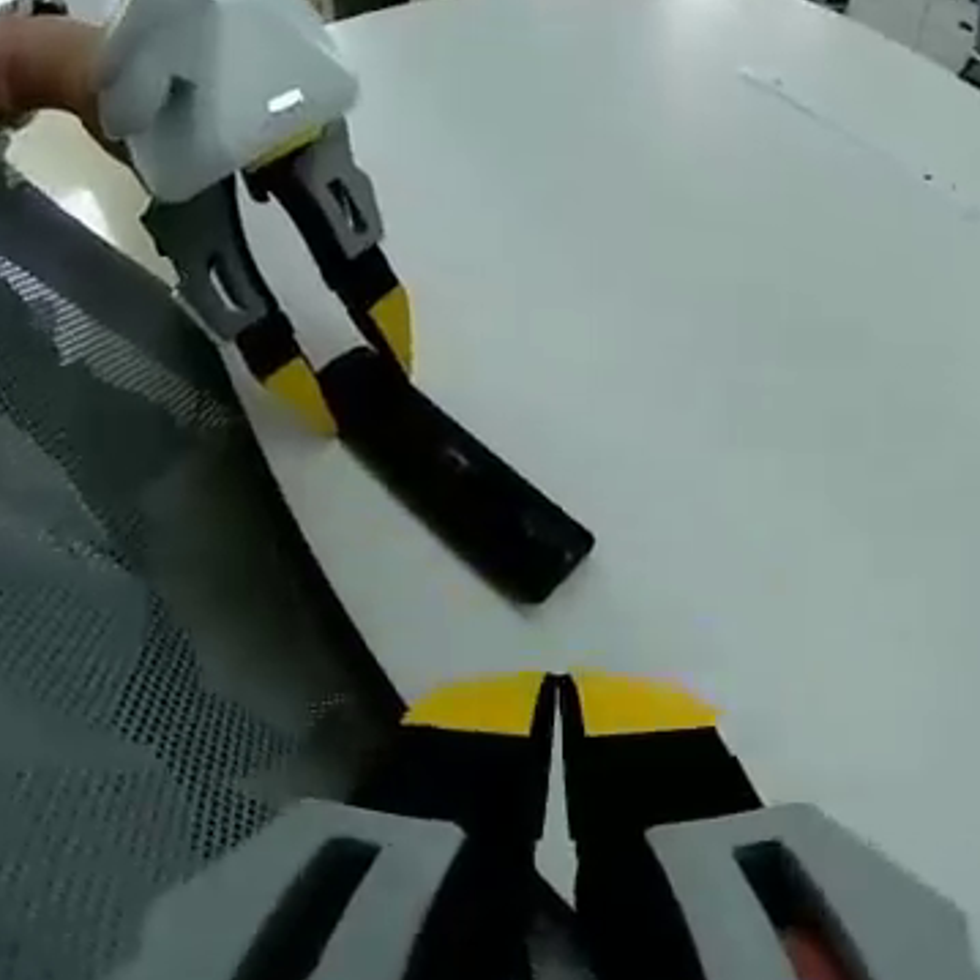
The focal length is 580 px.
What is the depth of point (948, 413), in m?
0.286
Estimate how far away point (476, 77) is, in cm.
49.3
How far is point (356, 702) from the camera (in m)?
0.195
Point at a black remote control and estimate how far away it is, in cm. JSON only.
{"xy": [457, 484], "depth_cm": 23.3}
